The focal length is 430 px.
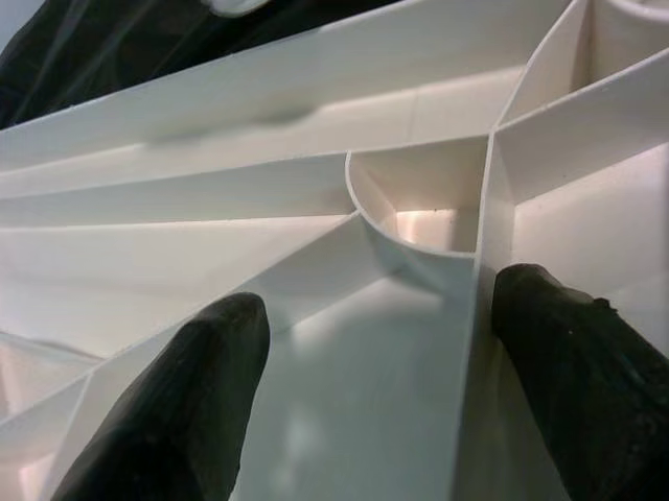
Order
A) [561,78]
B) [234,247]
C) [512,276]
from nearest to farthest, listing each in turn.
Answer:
[512,276], [561,78], [234,247]

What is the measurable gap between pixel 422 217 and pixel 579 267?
0.048 metres

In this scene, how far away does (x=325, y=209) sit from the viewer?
0.160m

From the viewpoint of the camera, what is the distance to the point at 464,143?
0.115 metres

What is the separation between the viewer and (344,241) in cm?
13.1

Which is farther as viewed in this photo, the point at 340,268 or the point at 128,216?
the point at 128,216

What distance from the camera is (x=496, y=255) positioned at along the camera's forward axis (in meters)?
0.110

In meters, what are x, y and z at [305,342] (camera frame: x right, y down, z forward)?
(-0.011, 0.031, 0.143)

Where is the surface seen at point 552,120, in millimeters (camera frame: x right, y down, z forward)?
(53, -32, 106)

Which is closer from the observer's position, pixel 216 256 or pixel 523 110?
pixel 523 110

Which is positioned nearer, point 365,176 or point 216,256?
point 365,176

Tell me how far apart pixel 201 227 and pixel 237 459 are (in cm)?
13.6

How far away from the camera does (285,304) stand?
14.4cm

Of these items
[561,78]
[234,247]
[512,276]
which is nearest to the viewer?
[512,276]

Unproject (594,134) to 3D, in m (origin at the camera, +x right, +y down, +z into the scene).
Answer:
(0.064, -0.029, 0.107)

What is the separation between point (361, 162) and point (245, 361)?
0.075 meters

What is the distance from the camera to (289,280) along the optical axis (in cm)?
13.9

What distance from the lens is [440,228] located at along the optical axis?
13.4cm

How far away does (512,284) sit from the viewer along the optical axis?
0.301 feet

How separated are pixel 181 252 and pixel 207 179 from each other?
0.149 ft

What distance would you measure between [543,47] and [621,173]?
0.134ft

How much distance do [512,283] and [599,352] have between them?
0.096 feet

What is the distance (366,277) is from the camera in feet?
0.449
